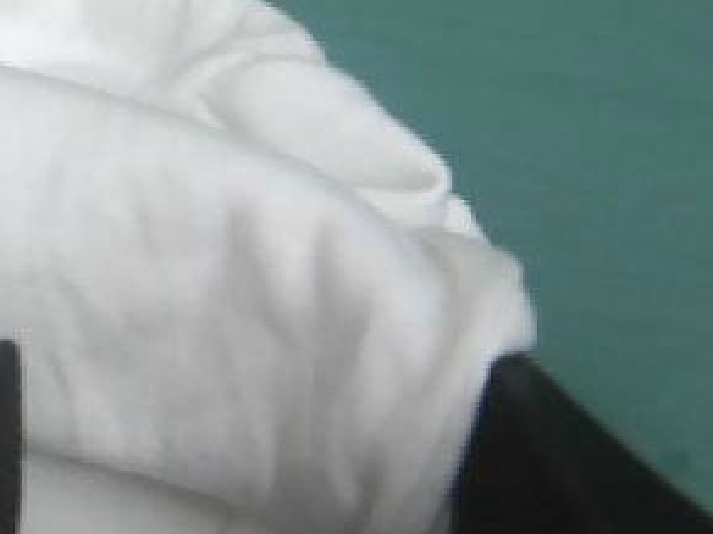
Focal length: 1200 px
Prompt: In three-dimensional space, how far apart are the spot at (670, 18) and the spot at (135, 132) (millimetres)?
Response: 94 mm

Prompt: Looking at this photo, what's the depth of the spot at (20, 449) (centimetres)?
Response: 12.2 cm

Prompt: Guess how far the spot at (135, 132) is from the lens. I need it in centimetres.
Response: 11.8 cm

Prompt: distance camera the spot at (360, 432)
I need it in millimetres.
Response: 115 mm

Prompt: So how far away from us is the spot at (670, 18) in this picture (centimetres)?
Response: 17.9 cm

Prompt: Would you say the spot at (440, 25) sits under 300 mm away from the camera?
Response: yes

